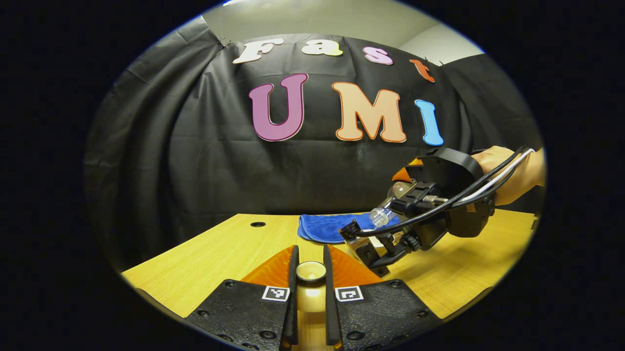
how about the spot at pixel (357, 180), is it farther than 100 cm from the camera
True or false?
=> false
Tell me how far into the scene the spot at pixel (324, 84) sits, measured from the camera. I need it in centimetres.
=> 56.6
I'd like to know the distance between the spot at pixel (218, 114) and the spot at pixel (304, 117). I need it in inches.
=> 15.2
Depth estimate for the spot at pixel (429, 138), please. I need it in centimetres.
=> 60.4
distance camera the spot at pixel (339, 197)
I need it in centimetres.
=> 61.1
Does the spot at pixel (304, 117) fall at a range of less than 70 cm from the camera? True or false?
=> true
